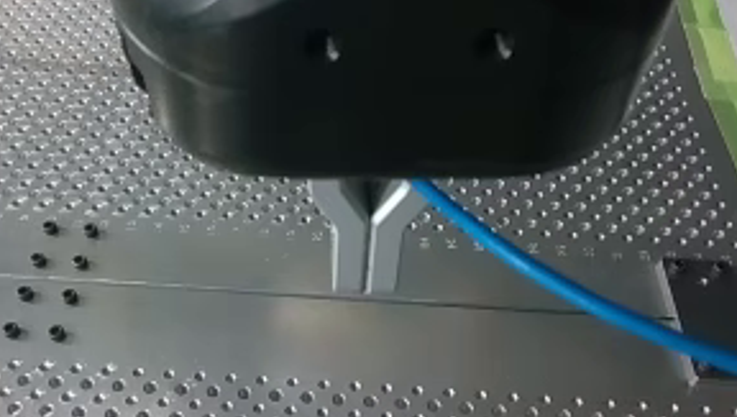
nearer the camera? the point at 405,318 or the point at 551,188
A) the point at 405,318
B) the point at 551,188

A) the point at 405,318

I'd like the distance from the camera to the point at 658,221.
A) 42.3cm
B) 61.3cm

B) 61.3cm

Pick the farther one: the point at 44,65 or the point at 55,361.
A) the point at 55,361
B) the point at 44,65

B) the point at 44,65

Tell me the distance from the camera to the point at 543,382.
A) 88.6cm
B) 50.8cm

B) 50.8cm

Along the viewing direction, how far away is the point at 93,323?
A) 50.8cm
B) 25.7cm

A) 50.8cm

What's the length of the vector from the point at 93,323 to the point at 551,188?
A) 76.3cm
B) 36.2cm

B) 36.2cm

